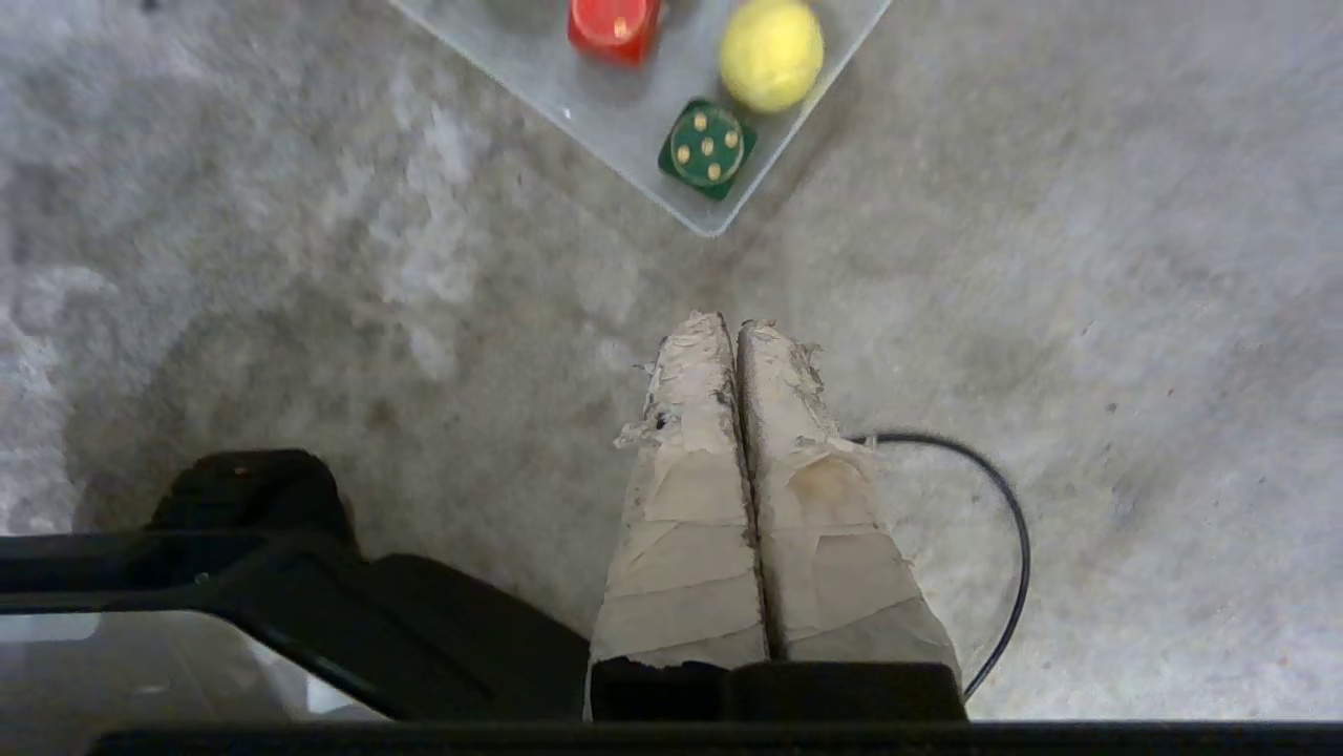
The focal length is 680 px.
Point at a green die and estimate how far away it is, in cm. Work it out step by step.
Position in the image: (707, 149)
Opposite edges: (686, 184), (727, 109)
Size in pixels = √((727 − 686)² + (184 − 109)²) = 85 px
Real size ≈ 5.0 cm
Depth = focal length × real size / size in pixels = 680 × 5.0 / 85 = 40.0 cm
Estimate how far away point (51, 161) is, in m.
0.490
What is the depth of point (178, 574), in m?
0.317
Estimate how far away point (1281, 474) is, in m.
0.506
